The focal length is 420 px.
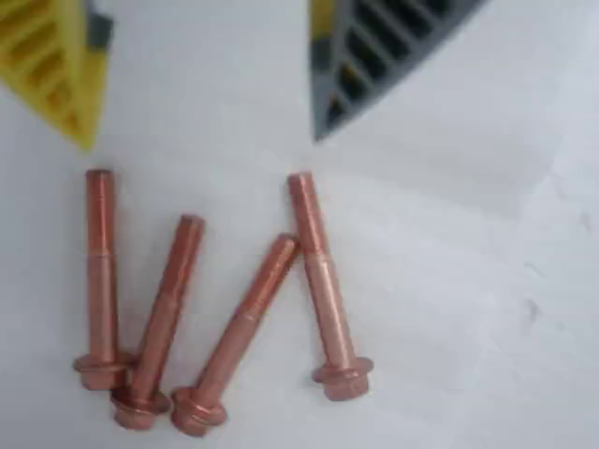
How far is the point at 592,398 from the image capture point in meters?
0.236

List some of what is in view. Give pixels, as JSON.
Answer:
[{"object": "bolts", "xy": [240, 327]}]
